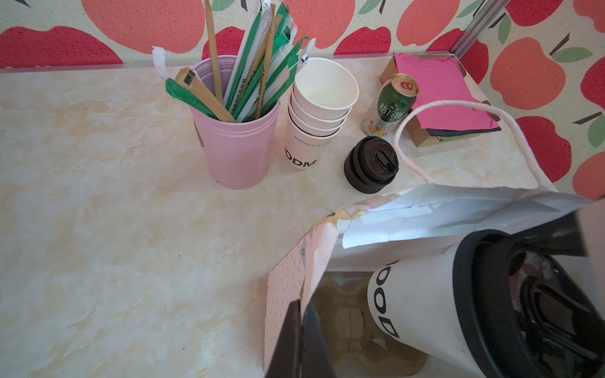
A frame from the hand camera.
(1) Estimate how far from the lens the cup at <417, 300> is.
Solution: 159mm.
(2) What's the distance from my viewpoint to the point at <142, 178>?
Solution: 348mm.
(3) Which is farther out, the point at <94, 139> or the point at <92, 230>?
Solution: The point at <94, 139>.
